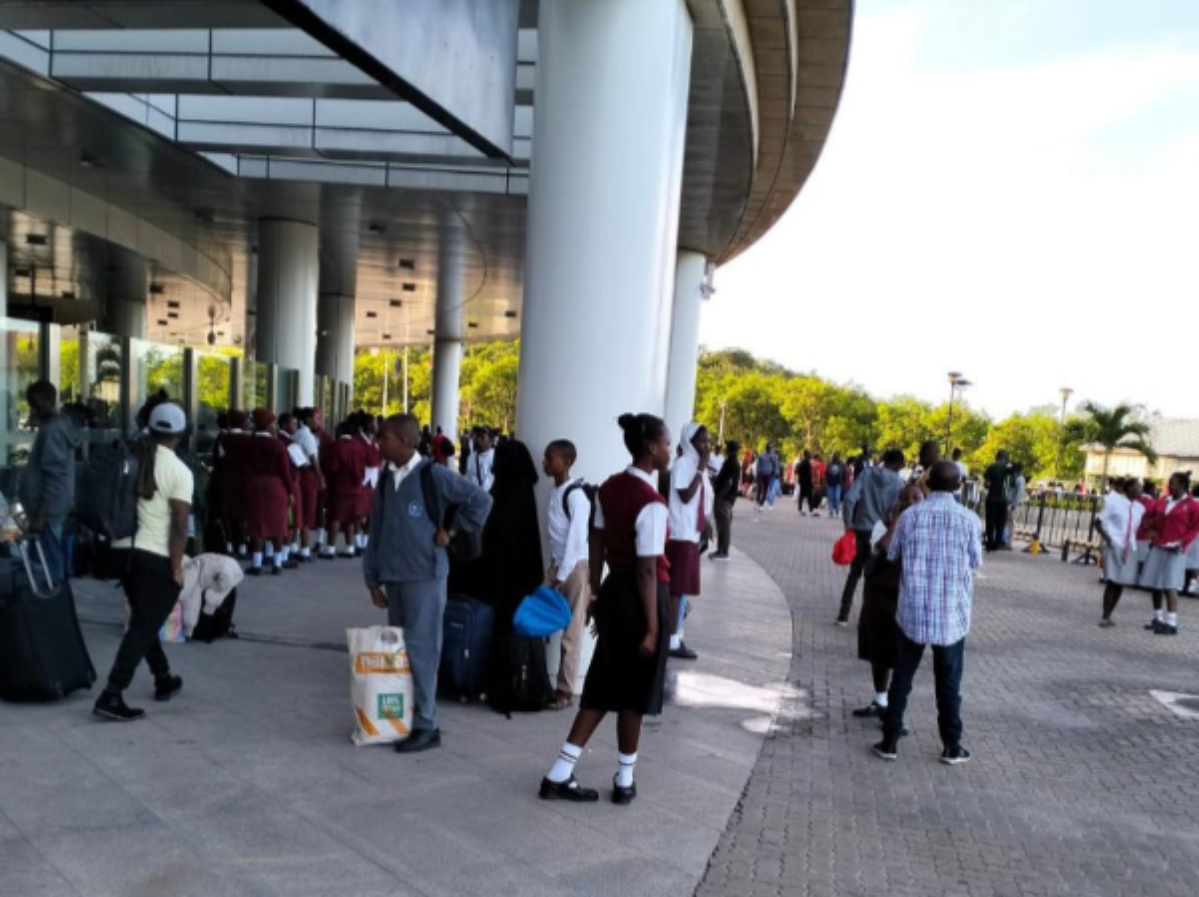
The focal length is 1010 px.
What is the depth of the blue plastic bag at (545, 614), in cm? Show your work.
Edges: (513, 614), (571, 614)
True size ≈ 31.1 cm
Size in the image = 571 - 513 = 58 px
Distance from the camera = focal length · true size / size in the image = 1010 · 31.1 / 58 = 541.6 cm
